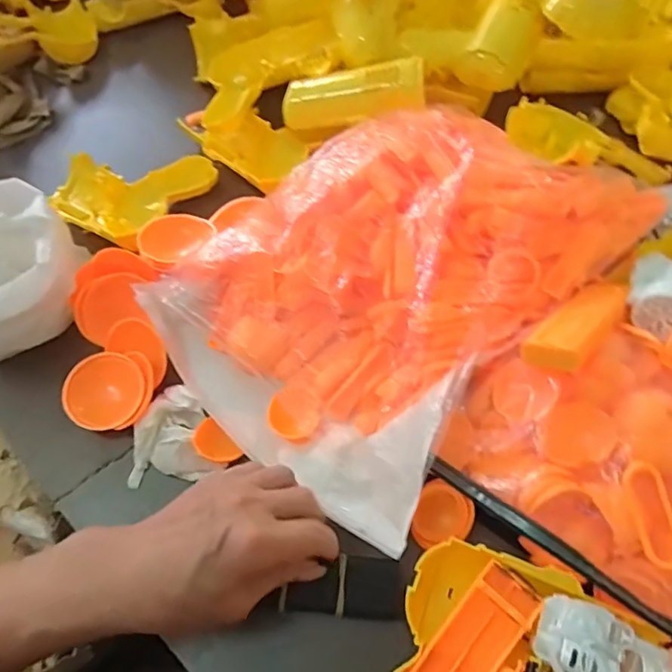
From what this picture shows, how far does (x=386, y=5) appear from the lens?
0.504 meters

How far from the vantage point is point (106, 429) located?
37.3 cm

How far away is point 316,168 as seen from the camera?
398mm

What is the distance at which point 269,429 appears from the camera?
372 millimetres

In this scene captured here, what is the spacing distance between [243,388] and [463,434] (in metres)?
0.156

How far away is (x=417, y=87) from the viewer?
0.460 metres

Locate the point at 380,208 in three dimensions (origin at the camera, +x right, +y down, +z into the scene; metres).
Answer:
(0.031, -0.091, 0.387)

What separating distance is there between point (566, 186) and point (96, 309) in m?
0.348

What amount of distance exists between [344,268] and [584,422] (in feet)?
0.564

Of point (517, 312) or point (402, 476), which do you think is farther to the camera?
point (517, 312)

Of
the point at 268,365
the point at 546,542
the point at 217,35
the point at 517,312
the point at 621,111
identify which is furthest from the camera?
the point at 217,35

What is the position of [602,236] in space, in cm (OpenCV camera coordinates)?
(18.1, -6.7, 36.9)

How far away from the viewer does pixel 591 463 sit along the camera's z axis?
1.012 feet

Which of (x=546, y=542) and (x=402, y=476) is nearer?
(x=546, y=542)

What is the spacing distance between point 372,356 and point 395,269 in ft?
0.203

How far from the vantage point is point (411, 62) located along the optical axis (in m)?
0.457

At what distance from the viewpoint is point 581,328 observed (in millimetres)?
319

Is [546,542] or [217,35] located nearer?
[546,542]

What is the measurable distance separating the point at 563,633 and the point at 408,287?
21.3cm

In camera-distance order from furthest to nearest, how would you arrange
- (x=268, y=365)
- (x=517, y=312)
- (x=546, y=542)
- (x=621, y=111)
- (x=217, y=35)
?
(x=217, y=35) > (x=621, y=111) > (x=268, y=365) > (x=517, y=312) > (x=546, y=542)

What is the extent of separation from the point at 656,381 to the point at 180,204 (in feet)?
1.289

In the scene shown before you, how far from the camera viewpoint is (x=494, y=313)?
1.150ft

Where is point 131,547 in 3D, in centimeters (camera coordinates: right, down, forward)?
(-10.0, 10.4, 26.7)
